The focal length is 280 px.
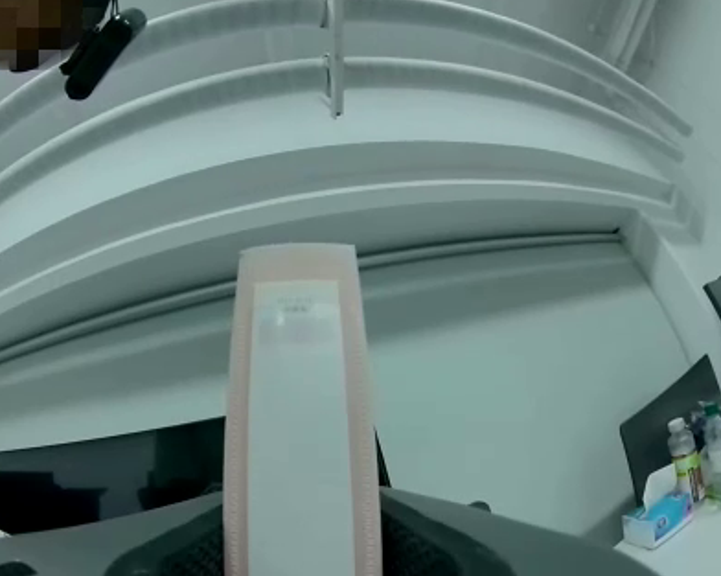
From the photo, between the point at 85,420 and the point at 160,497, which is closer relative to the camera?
the point at 160,497

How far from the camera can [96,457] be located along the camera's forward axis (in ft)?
0.691

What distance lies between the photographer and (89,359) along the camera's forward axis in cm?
67.5

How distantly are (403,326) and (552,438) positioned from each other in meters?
0.583

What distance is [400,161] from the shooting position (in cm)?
100.5

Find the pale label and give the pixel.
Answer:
(291, 311)

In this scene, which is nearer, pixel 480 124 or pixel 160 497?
pixel 160 497

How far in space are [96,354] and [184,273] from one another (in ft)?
1.468

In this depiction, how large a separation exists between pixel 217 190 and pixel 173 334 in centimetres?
49.9

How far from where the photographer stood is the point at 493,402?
751 millimetres

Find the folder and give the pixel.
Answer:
(298, 508)

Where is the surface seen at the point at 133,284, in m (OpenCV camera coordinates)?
(-0.740, -0.046, 0.747)

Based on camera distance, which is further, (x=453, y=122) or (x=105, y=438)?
(x=453, y=122)

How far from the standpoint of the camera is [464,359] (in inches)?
32.44

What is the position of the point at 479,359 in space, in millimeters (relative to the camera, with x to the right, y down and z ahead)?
(374, 210, 830)

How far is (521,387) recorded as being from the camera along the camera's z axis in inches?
31.06

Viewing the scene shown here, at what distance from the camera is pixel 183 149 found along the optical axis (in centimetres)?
74.8

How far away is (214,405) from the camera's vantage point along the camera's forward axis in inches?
25.88

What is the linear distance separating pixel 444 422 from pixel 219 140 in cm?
107.0
